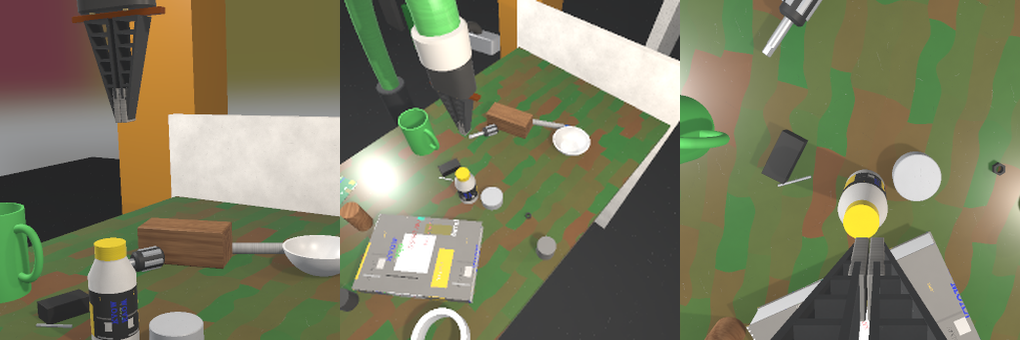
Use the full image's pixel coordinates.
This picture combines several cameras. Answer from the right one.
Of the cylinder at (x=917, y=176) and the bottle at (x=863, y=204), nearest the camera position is the bottle.
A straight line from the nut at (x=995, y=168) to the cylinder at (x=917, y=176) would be 9.2 centimeters long.
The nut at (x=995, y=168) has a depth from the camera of 33.1 centimeters.
